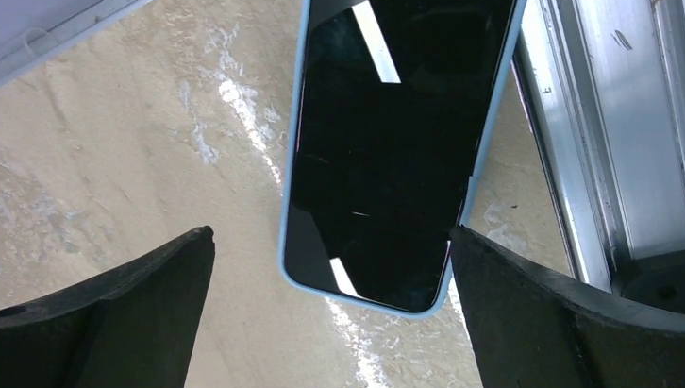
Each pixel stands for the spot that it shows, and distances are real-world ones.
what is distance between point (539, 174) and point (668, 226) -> 50 mm.
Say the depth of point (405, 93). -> 149 mm.
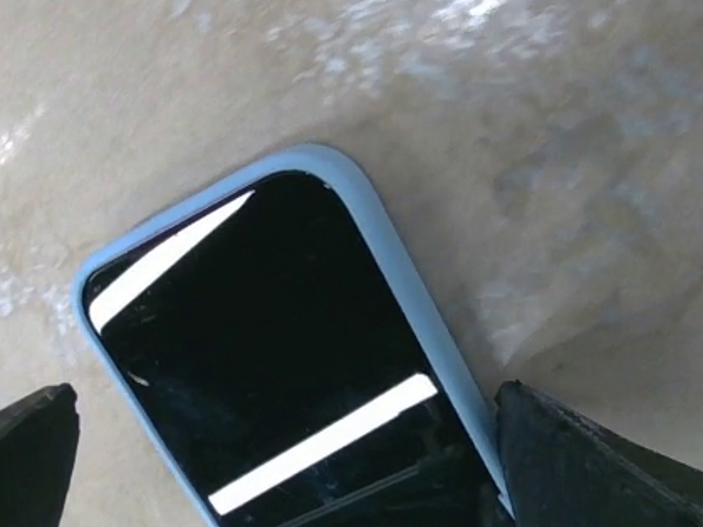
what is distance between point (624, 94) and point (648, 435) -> 68 mm.
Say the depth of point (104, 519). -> 207 mm.
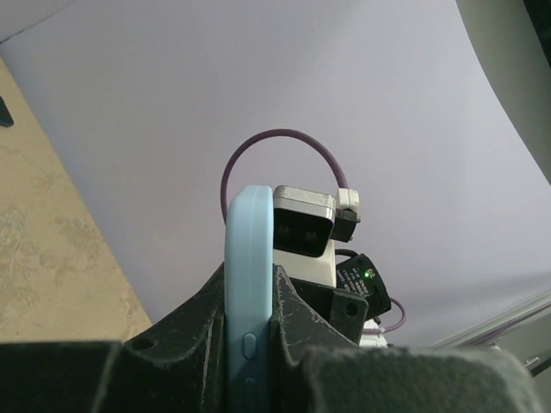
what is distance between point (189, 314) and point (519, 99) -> 2558 mm.
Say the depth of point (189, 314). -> 91 mm.
